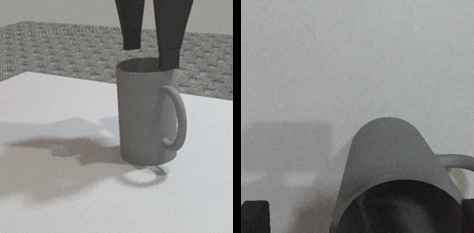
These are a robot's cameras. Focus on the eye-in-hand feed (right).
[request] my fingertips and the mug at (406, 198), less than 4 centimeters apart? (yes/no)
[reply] No
